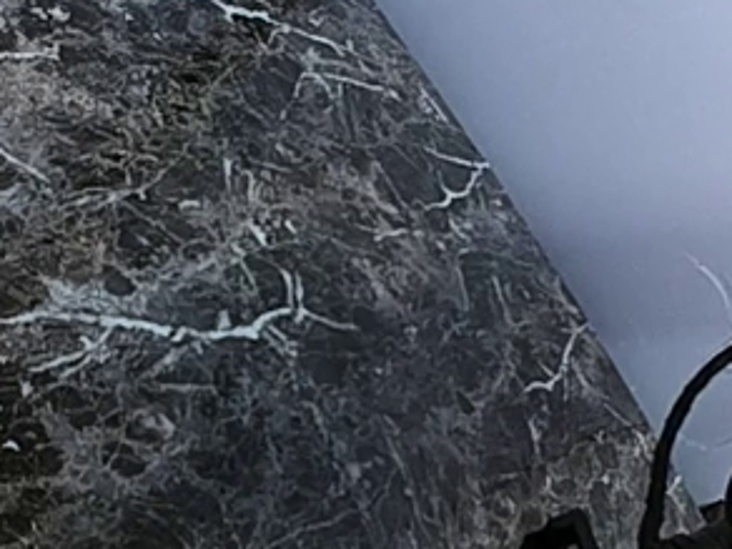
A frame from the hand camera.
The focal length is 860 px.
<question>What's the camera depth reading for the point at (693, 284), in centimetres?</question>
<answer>Roughly 78.6 cm.</answer>
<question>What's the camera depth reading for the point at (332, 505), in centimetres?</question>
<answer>Roughly 38.7 cm.</answer>
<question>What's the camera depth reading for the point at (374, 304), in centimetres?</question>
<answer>Roughly 51.1 cm.</answer>
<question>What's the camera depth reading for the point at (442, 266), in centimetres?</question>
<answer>Roughly 61.0 cm.</answer>
